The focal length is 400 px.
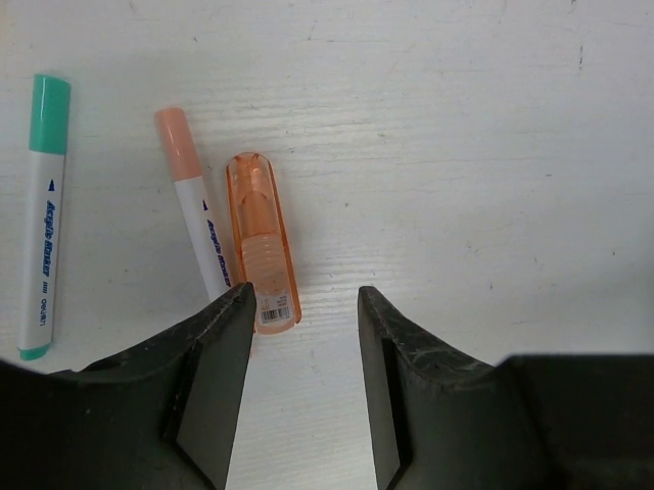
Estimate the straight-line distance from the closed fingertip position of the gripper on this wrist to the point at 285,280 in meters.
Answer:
0.044

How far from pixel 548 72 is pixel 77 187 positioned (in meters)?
0.237

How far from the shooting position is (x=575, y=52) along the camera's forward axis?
0.680 ft

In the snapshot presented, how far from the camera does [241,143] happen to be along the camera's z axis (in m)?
0.185

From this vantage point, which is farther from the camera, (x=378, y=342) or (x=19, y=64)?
(x=19, y=64)

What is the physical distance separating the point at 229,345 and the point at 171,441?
43 mm

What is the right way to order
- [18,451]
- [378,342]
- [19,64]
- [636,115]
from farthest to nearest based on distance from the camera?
[636,115]
[19,64]
[378,342]
[18,451]

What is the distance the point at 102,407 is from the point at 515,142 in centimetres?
22.1

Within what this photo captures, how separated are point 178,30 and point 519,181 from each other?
0.184 m

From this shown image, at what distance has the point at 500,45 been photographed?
0.199 metres

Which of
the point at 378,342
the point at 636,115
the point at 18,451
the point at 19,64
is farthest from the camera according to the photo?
the point at 636,115

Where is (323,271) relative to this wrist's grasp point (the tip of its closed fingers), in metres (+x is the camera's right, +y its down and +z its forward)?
(0.007, -0.005, 0.056)

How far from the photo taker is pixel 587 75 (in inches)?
8.31

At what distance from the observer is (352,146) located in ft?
0.641

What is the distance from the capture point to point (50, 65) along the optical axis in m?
0.164

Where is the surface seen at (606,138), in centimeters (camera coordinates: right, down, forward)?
(16.0, -6.2, 22.1)

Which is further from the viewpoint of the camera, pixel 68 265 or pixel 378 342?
pixel 68 265

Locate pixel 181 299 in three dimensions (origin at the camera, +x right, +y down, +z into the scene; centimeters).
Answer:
(-6.7, 2.5, 19.4)

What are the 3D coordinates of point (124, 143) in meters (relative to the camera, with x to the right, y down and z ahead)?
(-0.086, -0.047, 0.176)

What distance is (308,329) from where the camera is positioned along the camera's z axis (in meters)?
0.210

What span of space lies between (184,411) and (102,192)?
135 mm

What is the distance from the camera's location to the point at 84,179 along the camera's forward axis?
17.6 cm

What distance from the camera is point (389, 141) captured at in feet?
0.650

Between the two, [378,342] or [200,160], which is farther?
[200,160]

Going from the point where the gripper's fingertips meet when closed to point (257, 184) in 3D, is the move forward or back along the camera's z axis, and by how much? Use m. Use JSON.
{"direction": "forward", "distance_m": 0.035}

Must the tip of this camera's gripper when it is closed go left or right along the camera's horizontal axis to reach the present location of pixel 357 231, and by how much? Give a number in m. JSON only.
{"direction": "right", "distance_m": 0.025}

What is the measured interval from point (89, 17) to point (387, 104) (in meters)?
0.134
